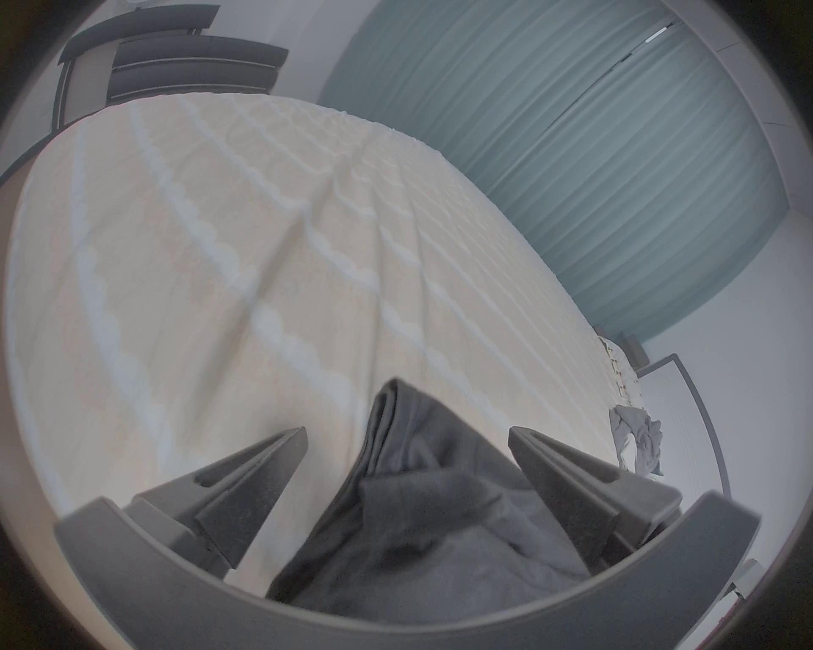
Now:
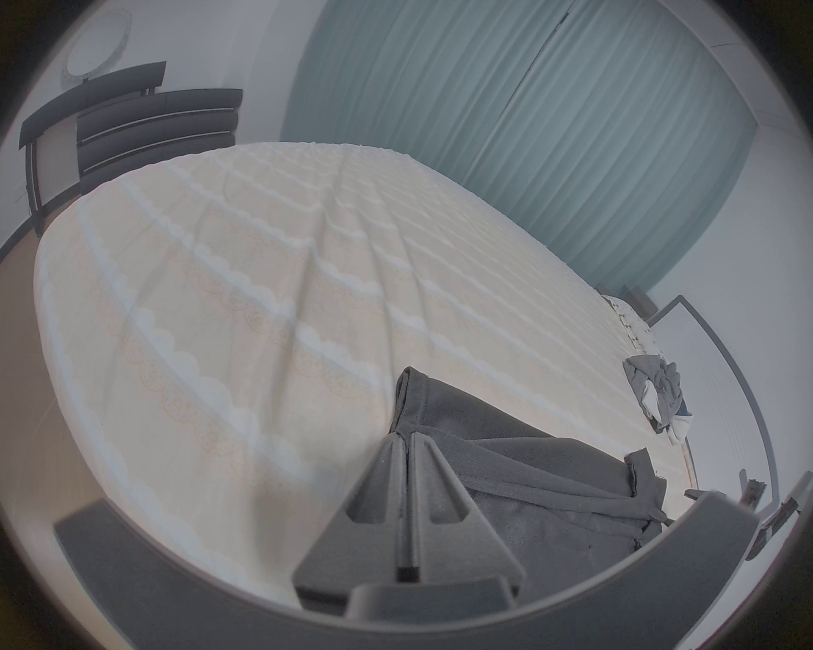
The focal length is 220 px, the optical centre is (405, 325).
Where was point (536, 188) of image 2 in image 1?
[559, 215]
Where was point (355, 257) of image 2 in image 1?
[355, 236]
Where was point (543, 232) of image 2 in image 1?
[555, 261]
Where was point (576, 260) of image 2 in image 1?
[581, 296]
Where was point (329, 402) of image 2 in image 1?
[273, 421]
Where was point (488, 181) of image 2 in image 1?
[513, 197]
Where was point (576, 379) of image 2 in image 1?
[569, 425]
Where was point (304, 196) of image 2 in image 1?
[317, 158]
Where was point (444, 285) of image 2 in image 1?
[453, 292]
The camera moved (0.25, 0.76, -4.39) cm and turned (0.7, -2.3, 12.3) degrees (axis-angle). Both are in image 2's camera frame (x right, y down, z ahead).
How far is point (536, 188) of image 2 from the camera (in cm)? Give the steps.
In image 1: (559, 215)
Lens distortion: too large to triangulate
Depth ≈ 115.0 cm
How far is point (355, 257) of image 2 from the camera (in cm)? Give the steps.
In image 1: (355, 236)
Lens distortion: small
With the camera's turn undone = (355, 236) rotated by (-0.7, 2.3, -12.3) degrees = (347, 251)
Disparity in x = 347 - 355 = -8 px, too small to triangulate
Depth ≈ 23.2 cm
